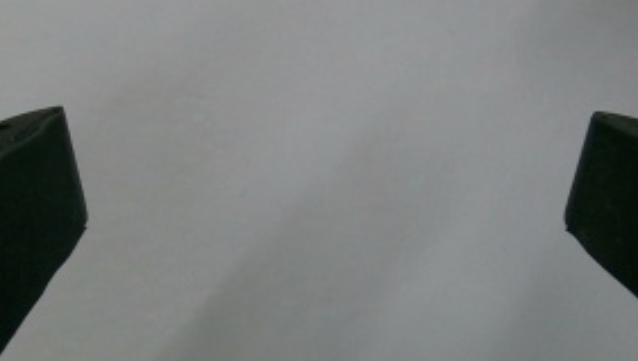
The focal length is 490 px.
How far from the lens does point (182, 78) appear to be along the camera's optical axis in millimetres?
185

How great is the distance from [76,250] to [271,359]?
7.2cm

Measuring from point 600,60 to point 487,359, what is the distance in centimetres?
12.9

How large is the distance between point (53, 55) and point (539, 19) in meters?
0.20

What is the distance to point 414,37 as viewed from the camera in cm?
19.9

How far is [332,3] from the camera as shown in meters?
0.20

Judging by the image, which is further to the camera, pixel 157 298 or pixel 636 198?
pixel 157 298

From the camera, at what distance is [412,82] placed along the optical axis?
7.50 inches

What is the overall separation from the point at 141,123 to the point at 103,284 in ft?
0.19

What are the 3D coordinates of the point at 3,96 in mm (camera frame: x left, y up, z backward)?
(118, 31, -177)

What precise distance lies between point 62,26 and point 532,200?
190 mm

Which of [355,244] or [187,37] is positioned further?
[187,37]

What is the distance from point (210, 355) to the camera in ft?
0.48

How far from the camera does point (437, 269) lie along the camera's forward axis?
0.16 metres

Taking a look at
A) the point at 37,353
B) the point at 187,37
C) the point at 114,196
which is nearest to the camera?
the point at 37,353

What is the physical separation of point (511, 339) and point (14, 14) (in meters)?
0.22

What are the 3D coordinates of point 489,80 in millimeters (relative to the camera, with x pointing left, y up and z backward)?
(-66, 39, -193)

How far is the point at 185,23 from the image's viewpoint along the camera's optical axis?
0.641ft

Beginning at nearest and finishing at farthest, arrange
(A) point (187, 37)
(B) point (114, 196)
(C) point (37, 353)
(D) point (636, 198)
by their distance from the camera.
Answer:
(D) point (636, 198), (C) point (37, 353), (B) point (114, 196), (A) point (187, 37)

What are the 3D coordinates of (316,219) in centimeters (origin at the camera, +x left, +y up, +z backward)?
(0.1, -1.3, -16.6)

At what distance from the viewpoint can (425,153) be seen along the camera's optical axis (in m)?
0.18

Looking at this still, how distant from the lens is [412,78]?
0.19 meters
